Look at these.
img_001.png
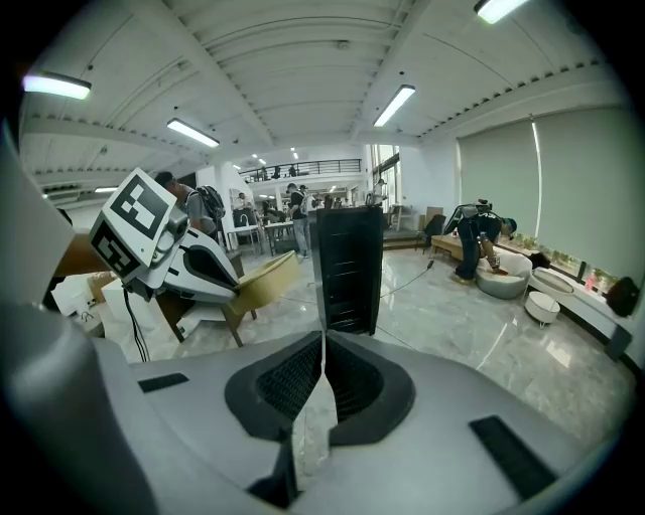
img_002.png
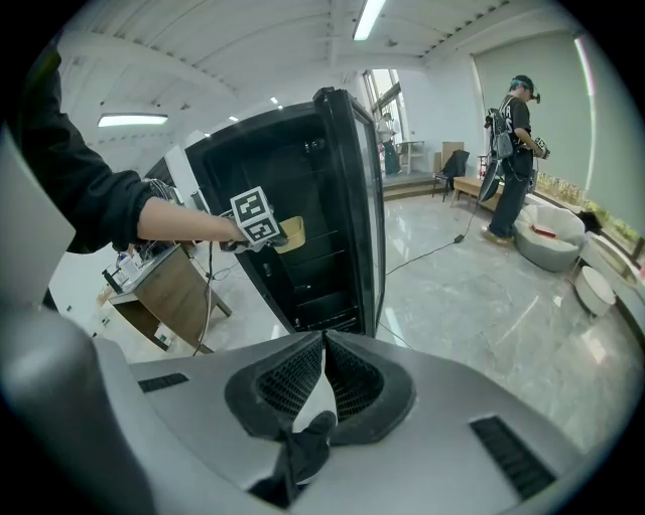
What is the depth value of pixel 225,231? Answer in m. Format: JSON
{"answer_m": 0.27}
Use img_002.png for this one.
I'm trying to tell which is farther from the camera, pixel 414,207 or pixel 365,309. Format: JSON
{"answer": "pixel 414,207"}
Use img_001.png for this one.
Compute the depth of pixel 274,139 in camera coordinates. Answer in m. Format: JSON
{"answer_m": 3.07}
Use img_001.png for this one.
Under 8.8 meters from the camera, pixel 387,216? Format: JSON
{"answer": true}
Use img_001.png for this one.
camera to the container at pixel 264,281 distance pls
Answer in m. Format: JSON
{"answer_m": 0.21}
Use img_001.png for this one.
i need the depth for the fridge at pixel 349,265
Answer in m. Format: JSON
{"answer_m": 1.08}
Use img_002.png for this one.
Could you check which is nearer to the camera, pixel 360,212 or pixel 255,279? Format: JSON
{"answer": "pixel 360,212"}
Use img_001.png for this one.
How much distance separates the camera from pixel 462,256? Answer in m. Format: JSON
{"answer_m": 2.28}
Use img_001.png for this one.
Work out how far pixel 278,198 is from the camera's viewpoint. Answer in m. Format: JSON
{"answer_m": 4.69}
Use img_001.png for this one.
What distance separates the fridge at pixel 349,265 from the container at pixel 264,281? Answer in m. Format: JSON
{"answer_m": 0.92}
